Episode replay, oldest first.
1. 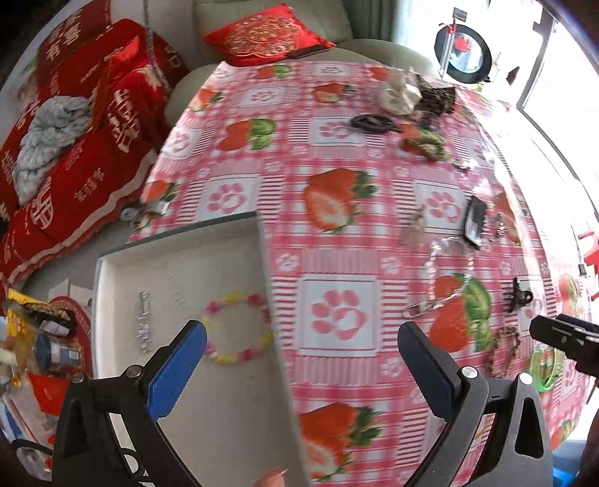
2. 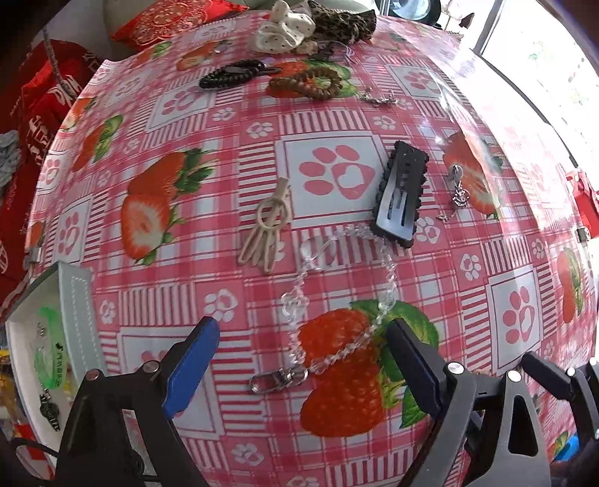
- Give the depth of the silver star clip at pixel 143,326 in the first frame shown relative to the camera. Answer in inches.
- 7.5 inches.
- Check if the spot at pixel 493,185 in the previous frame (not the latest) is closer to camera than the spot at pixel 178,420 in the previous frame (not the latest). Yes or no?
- No.
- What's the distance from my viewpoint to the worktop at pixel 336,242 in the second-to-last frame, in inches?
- Estimated at 8.7 inches.
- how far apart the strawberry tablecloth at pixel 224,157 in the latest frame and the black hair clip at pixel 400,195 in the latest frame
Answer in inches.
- Straight line: 4.7 inches.
